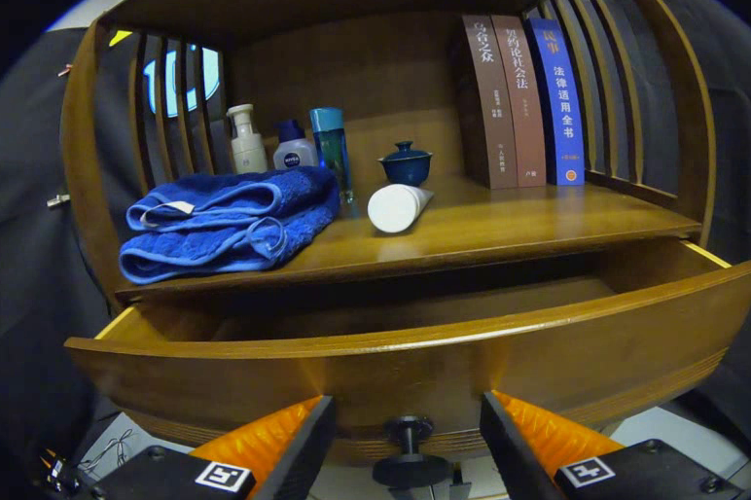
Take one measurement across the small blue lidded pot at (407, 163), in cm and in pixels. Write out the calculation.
Real span ≈ 6.3 cm
Edges: (380, 159), (429, 166)
Span in the image = √((429 - 380)² + (166 - 159)²) = 49 px
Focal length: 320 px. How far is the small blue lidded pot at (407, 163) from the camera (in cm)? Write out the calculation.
Distance from the camera = focal length · real span / span in the image = 320 · 6.3 / 49 = 41.1 cm
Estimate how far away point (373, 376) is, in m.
0.13
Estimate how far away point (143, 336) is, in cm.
22.2
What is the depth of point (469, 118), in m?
0.39
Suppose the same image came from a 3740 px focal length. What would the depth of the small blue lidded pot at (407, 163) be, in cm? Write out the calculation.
Distance from the camera = focal length · real span / span in the image = 3740 · 6.3 / 49 = 480.9 cm
